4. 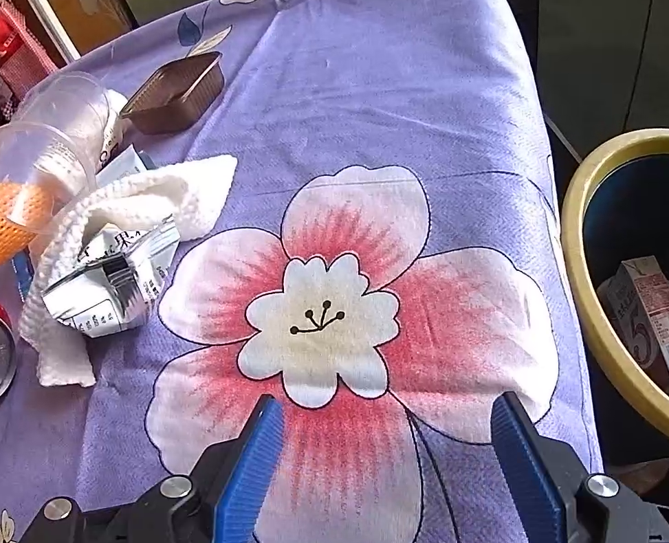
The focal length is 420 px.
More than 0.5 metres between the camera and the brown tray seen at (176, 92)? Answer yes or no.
no
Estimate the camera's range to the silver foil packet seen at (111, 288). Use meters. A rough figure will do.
0.14 metres
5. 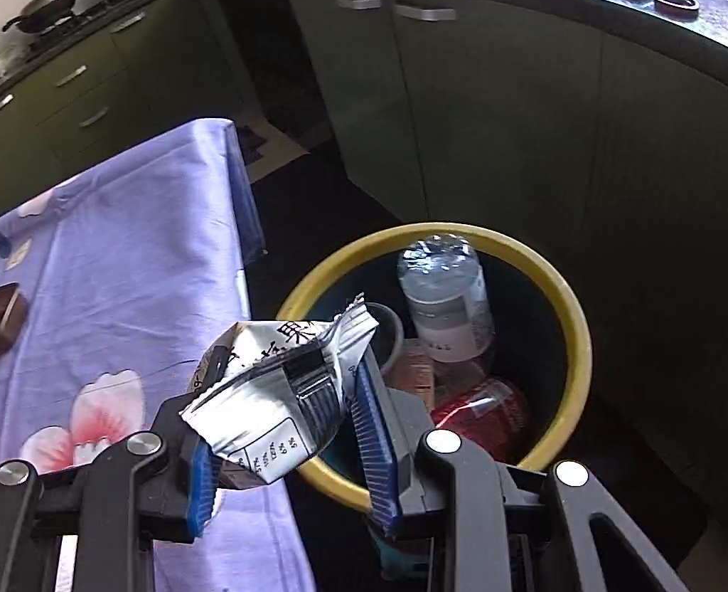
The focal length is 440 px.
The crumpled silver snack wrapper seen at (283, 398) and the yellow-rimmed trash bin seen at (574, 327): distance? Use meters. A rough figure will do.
0.25 metres
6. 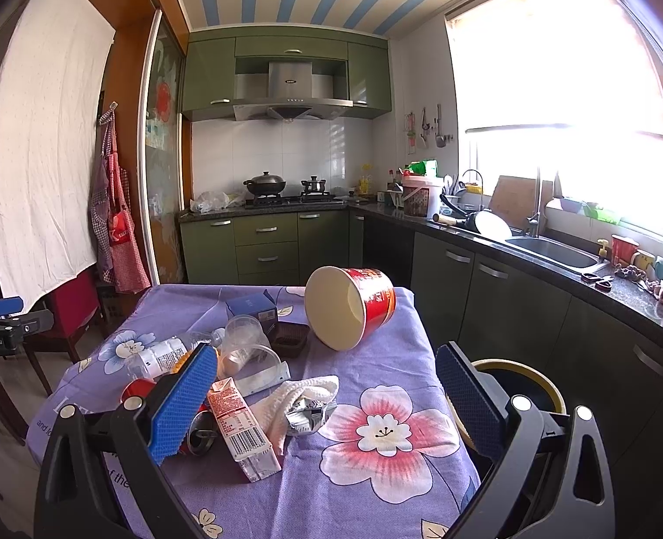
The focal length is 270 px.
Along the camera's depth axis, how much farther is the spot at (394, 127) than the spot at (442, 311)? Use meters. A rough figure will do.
1.01 metres
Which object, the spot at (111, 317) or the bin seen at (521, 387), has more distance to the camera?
the spot at (111, 317)
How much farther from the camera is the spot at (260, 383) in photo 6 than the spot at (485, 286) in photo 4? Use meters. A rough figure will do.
0.17 metres
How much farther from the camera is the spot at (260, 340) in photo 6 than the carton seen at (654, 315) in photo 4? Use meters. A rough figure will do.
0.08 metres
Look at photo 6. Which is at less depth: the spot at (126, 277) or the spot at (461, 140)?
the spot at (126, 277)
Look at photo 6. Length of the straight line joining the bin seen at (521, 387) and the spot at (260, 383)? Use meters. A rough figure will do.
0.48 metres
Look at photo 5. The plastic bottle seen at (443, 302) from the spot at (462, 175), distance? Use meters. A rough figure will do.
0.55 metres
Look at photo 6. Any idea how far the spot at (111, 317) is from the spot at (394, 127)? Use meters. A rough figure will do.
2.95 metres
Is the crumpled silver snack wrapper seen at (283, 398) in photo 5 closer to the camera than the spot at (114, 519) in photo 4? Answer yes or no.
no
